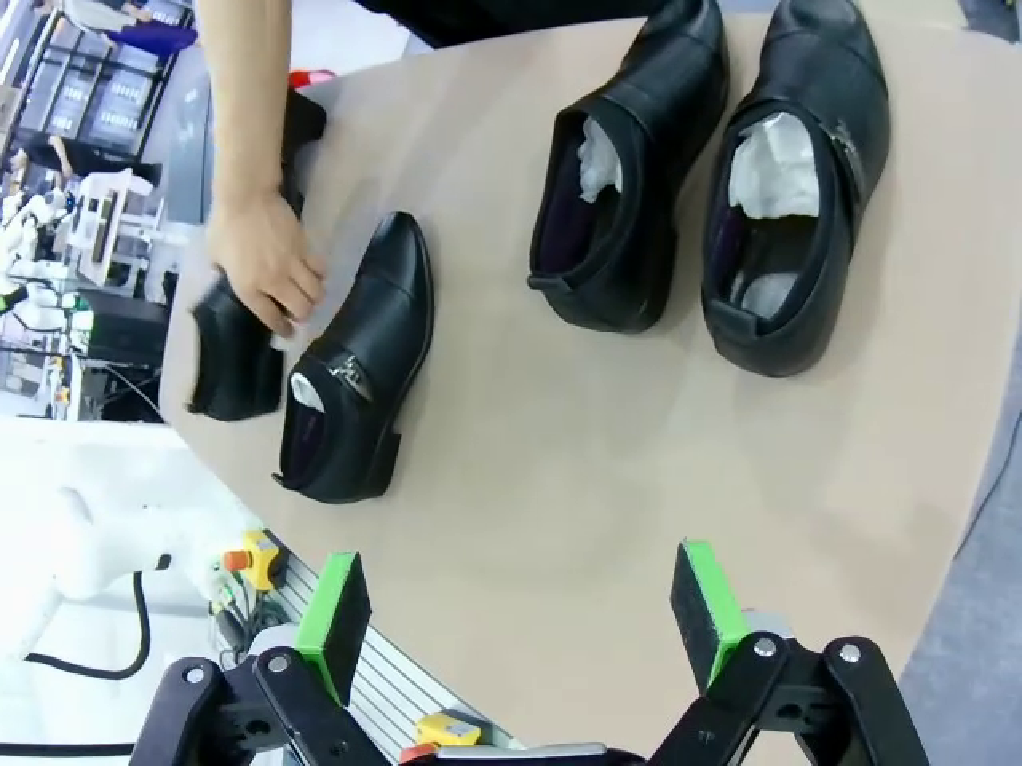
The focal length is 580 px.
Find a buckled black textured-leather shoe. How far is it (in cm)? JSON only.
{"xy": [348, 383], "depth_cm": 47.8}
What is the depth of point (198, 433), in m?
0.860
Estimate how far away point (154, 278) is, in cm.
349.6
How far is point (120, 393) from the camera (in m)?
2.634
